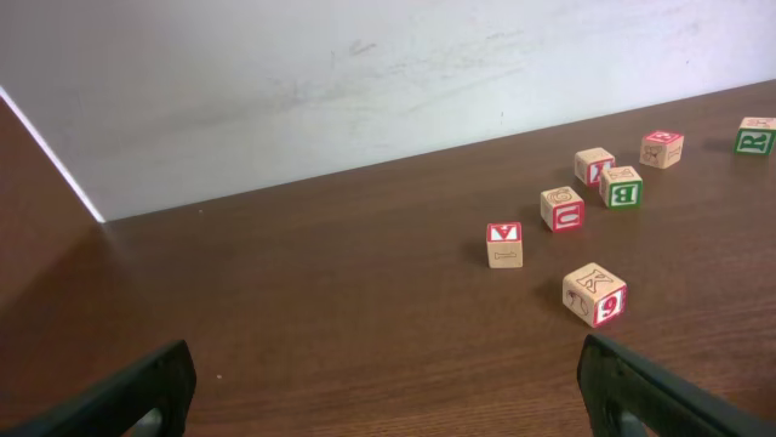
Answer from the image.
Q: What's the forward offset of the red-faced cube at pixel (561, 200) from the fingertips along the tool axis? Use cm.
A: 27.8
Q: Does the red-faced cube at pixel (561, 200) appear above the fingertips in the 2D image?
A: yes
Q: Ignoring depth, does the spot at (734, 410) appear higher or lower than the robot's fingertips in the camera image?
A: lower
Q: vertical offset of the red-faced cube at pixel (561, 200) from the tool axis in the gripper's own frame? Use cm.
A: down by 7.8
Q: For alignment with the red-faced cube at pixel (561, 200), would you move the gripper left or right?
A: right
